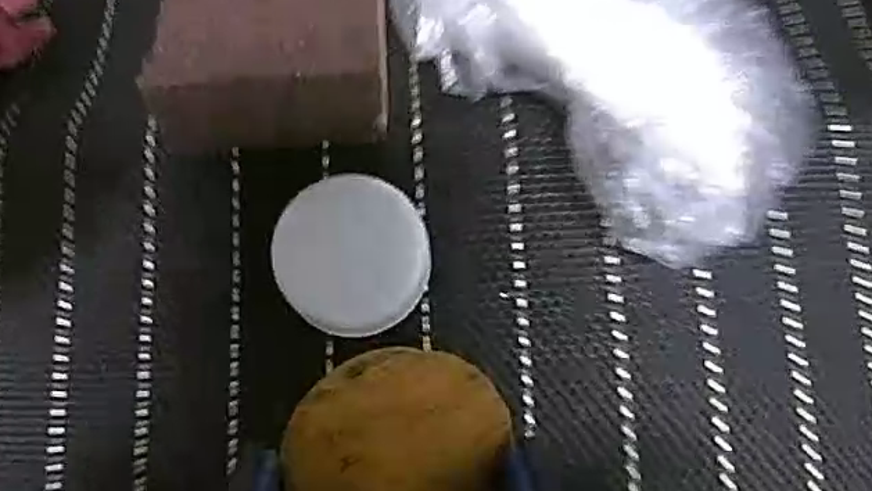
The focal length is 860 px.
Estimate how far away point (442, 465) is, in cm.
11.7
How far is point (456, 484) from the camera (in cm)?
11.7
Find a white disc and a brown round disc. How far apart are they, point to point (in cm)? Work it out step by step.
White disc: at (350, 255), depth ≈ 17.0 cm
Brown round disc: at (395, 458), depth ≈ 11.6 cm
Gap across the image ≈ 2.9 cm
Depth gap = 17.0 − 11.6 = 5.4 cm
Total distance = √(gap across the image² + depth gap²) = √(2.9² + 5.4²) = 6.1 cm
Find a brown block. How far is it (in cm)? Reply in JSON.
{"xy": [275, 10], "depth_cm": 17.4}
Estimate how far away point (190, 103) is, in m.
0.17
